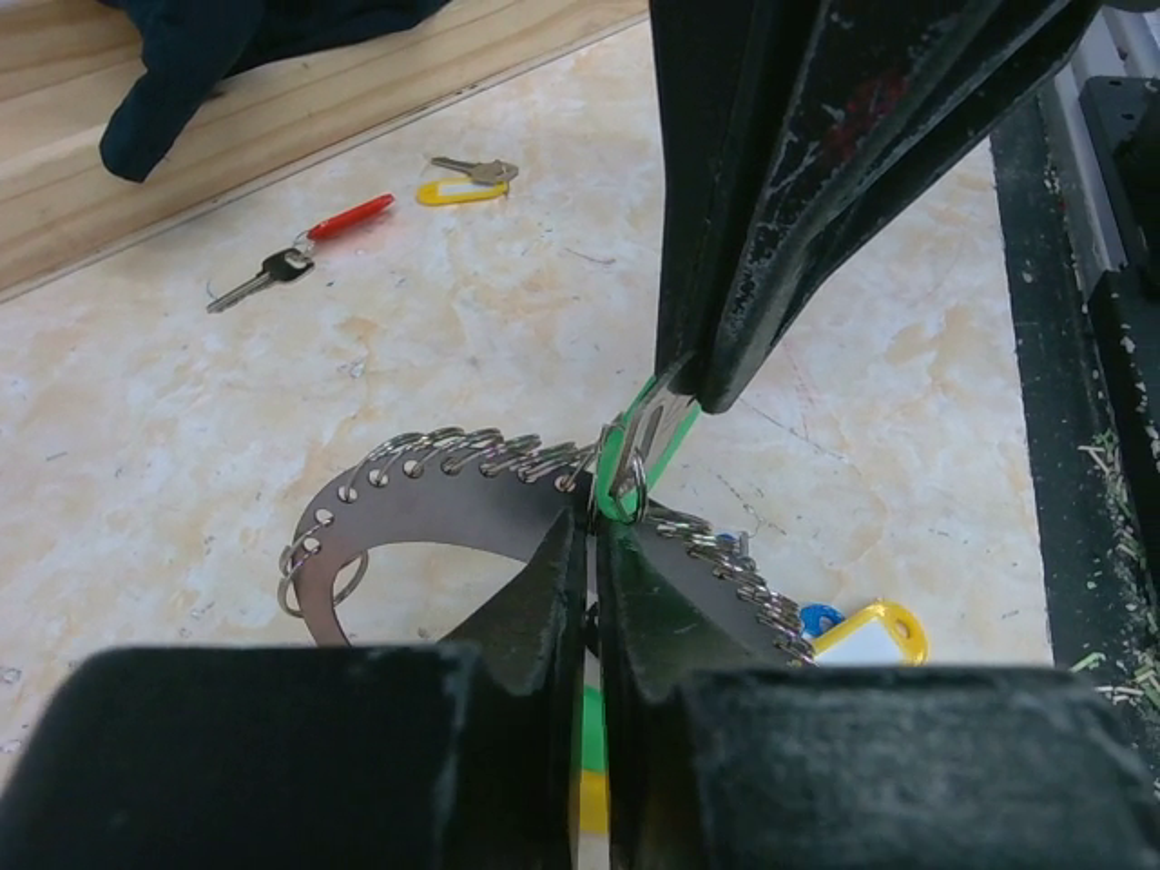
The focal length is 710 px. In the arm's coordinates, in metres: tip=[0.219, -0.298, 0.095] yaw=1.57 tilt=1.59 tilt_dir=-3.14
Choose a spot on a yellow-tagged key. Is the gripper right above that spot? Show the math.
Yellow-tagged key: pixel (444, 191)
Spot straight below the gripper: (593, 527)
Offset right in the image ≈ -0.091 m
Offset up in the image ≈ 0.267 m
Image right, in the arm's axes = (cos(yaw), sin(yaw)) = (cos(1.57), sin(1.57)) = (0.001, 1.000)
Image up, in the arm's axes = (-sin(yaw), cos(yaw)) = (-1.000, 0.001)
Move = offset right * image right + offset up * image up = -0.091 * (0.001, 1.000) + 0.267 * (-1.000, 0.001) = (-0.267, -0.091) m
Target = tip + move = (0.219, -0.298) + (-0.267, -0.091) = (-0.048, -0.389) m
Distance to move = sqrt((-0.267)^2 + (-0.091)^2) = 0.282 m
Lined up (within 0.02 m)? 0.282 >= 0.02, so no
